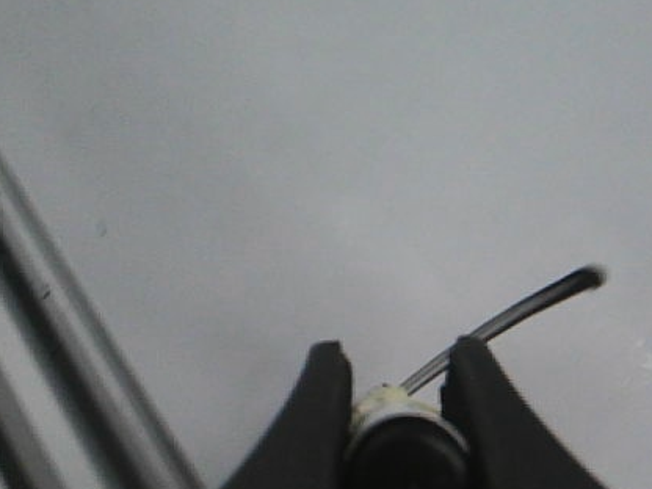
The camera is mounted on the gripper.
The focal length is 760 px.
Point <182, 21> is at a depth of 9 in.
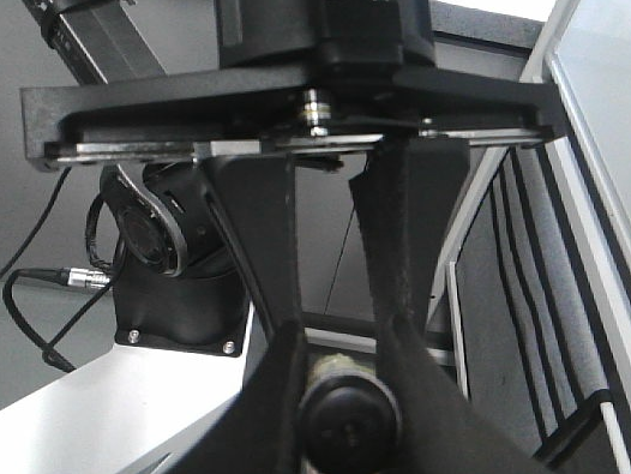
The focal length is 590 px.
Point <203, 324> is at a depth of 17 in.
